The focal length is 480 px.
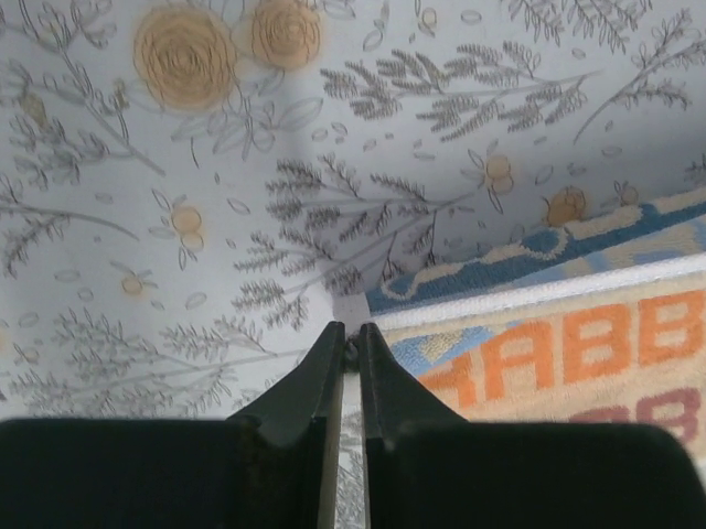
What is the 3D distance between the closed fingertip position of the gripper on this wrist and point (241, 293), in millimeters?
92

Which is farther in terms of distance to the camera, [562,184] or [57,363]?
[57,363]

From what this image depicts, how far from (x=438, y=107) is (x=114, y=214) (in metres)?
0.147

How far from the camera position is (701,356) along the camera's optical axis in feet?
0.764

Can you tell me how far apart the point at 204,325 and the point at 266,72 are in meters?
0.119

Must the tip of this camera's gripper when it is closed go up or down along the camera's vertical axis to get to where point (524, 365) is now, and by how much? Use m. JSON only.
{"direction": "down", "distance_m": 0.027}

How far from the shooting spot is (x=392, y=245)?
0.718 feet

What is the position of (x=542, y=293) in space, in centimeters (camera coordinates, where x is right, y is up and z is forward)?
(6.1, -0.9, 15.2)

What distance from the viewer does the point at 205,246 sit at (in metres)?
0.215

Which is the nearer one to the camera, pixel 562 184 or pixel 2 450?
pixel 2 450

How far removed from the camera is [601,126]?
203 millimetres

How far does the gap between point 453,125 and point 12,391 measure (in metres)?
0.250

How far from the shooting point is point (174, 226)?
21.1cm

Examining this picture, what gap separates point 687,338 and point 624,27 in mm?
148

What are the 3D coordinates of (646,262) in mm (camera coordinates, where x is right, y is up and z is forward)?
(98, 1, 156)

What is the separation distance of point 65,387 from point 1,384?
0.101 feet

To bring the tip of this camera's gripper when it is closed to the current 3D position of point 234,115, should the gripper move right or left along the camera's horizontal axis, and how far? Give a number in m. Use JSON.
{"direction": "left", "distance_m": 0.048}

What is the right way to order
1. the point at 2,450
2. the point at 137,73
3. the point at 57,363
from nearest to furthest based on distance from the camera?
the point at 2,450 → the point at 137,73 → the point at 57,363

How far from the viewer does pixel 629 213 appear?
20.7 cm

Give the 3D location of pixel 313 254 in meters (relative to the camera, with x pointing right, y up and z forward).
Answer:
(-0.018, 0.005, 0.219)

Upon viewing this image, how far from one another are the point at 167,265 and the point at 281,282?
0.053 meters

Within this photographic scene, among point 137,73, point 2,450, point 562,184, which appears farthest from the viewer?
point 562,184

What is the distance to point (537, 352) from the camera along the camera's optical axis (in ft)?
0.734

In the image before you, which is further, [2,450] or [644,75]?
[644,75]

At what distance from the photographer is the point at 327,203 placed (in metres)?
0.210

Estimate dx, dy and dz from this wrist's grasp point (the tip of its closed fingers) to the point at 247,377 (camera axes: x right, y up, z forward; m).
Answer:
(-0.053, -0.036, 0.092)

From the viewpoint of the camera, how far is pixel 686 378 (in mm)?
238
